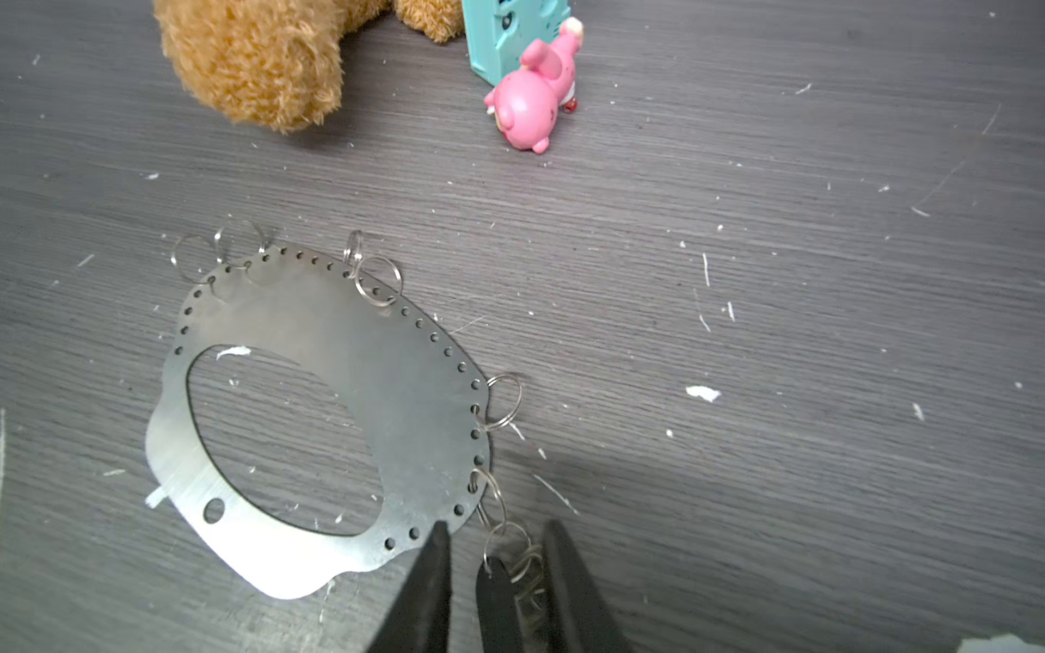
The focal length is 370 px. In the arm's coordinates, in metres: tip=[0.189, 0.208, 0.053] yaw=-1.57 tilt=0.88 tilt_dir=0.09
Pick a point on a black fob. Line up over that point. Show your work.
Black fob: at (497, 599)
Spot straight below the gripper: (510, 525)
Gap right in the image ≈ -0.004 m
Gap up in the image ≈ -0.020 m
Image right, in the arm's axes = (cos(yaw), sin(yaw)) = (cos(-1.57), sin(-1.57)) = (0.001, -1.000)
Image up, in the arm's axes = (-sin(yaw), cos(yaw)) = (1.000, 0.001)
Move = gap right × image right + gap up × image up = -0.004 × (0.001, -1.000) + (-0.020) × (1.000, 0.001) = (-0.020, 0.004) m
Goal = tip + move = (0.189, 0.208) + (-0.020, 0.004) = (0.169, 0.212) m
Distance to move = √((-0.020)² + 0.004²) = 0.02040 m
Lined up before moving (within 0.02 m)? 0.02040 ≥ 0.02, so no
